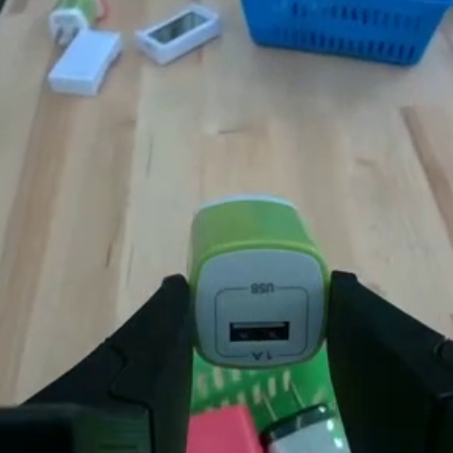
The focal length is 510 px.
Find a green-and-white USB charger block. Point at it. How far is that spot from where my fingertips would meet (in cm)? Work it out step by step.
Where the fingertips would meet: pixel (271, 303), depth ≈ 10.9 cm
Green-and-white USB charger block: pixel (260, 275), depth ≈ 10.1 cm
Forward = object depth - fingertip depth = 10.1 - 10.9 = -0.8 cm
Right of the fingertips ≈ -0.3 cm
Down from the fingertips ≈ -0.7 cm
Straight-line distance = √(forward² + right² + down²) = √((-0.8)² + (-0.3)² + (-0.7)²) = 1.1 cm
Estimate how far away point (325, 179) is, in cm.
30.7
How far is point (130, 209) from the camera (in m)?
0.30
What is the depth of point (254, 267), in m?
0.10
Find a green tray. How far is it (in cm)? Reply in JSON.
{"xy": [278, 391], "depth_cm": 19.8}
